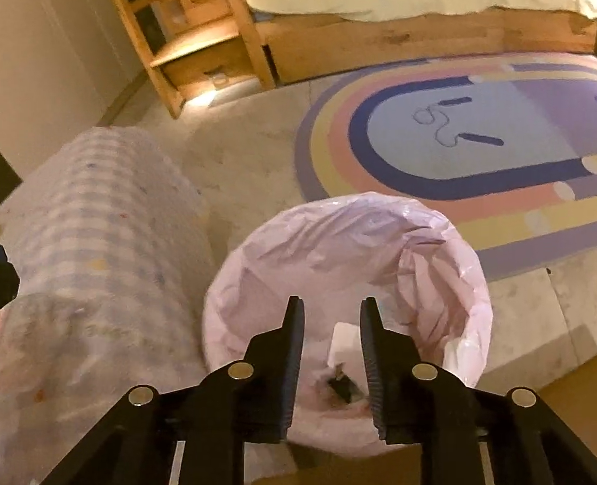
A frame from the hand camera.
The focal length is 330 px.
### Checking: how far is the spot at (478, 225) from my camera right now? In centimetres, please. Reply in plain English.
It's 59.9 centimeters away.

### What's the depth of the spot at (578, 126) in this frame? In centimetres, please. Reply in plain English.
I'd estimate 66.0 centimeters.

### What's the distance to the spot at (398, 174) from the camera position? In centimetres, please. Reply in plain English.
It's about 74.5 centimeters away.

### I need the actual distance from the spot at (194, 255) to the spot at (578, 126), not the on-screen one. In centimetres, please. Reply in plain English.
About 105.4 centimeters, straight-line.

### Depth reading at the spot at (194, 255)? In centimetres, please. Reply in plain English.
It's about 46.1 centimeters away.

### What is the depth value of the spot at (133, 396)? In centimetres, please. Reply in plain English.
About 7.0 centimeters from the camera.

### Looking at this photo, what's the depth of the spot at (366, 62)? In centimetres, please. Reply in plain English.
The depth is 108.2 centimeters.

